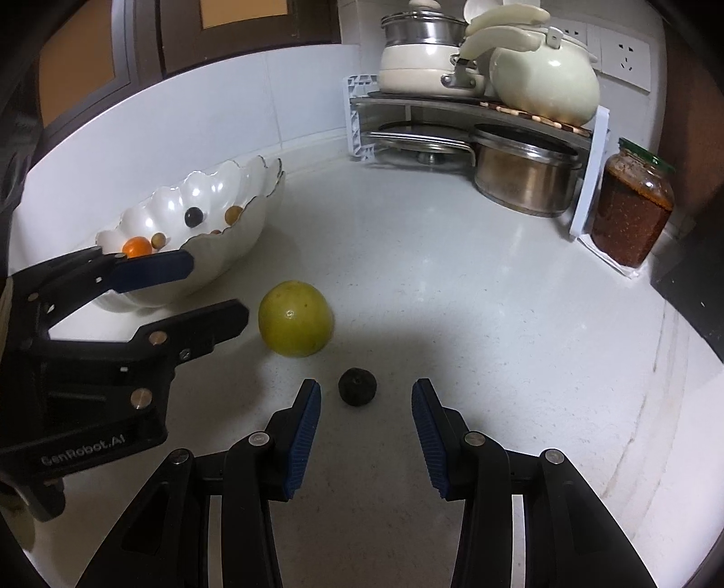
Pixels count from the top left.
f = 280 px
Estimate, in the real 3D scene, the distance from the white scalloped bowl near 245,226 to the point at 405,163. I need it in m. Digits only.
0.355

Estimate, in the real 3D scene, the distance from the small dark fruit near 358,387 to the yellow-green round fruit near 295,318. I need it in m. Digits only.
0.053

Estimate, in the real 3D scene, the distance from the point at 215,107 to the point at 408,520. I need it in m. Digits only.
0.545

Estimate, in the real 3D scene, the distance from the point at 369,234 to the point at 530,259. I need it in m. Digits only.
0.169

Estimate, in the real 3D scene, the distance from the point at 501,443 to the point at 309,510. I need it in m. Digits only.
0.109

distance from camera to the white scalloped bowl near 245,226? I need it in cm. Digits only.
21.0

